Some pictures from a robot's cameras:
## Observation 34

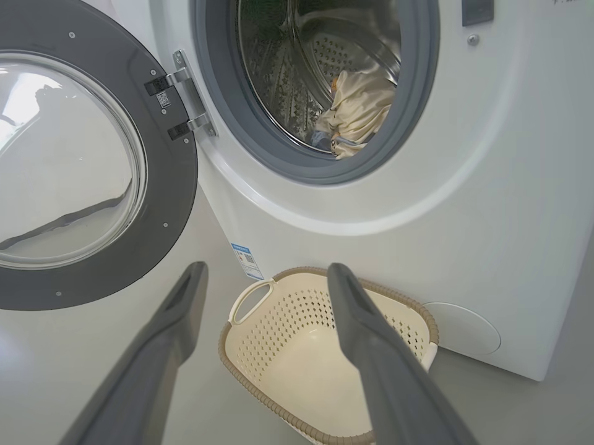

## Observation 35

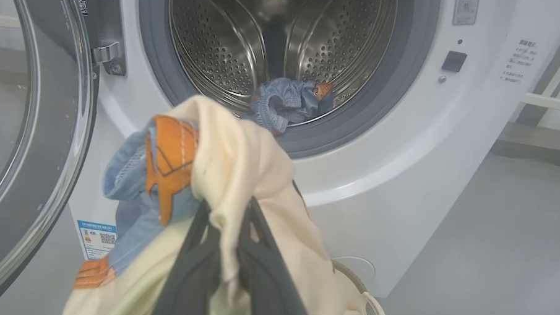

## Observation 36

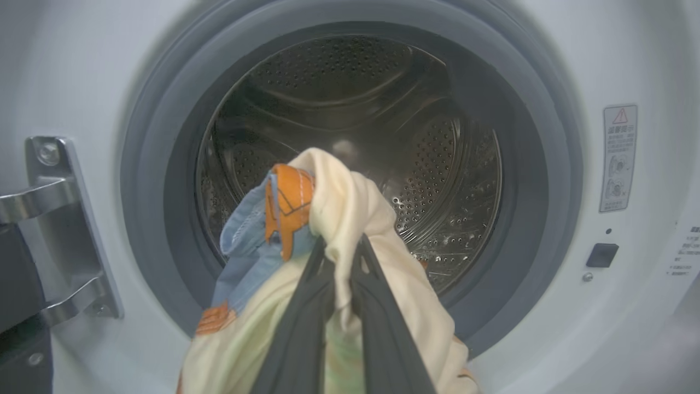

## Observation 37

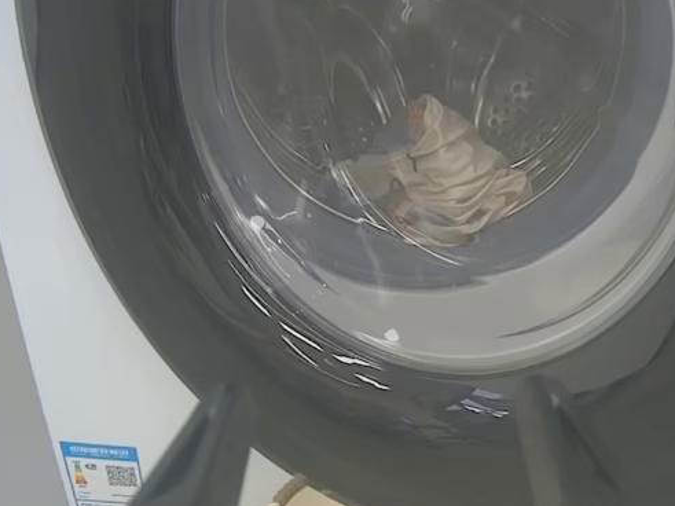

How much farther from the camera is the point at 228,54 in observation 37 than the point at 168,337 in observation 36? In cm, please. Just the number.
22.1
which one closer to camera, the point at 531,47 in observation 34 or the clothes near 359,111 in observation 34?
point at 531,47 in observation 34
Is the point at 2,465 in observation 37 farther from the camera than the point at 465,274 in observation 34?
yes
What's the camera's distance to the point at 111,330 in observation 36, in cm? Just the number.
21.1
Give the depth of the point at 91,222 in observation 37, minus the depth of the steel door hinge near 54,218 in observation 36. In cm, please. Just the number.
29.8
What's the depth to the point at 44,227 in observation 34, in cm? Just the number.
39.8
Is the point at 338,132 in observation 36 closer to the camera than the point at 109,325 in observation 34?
yes
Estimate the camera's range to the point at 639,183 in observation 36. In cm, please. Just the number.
19.2
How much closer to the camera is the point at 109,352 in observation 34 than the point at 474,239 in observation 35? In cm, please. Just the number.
18.8
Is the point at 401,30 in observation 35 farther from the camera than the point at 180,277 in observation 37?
no
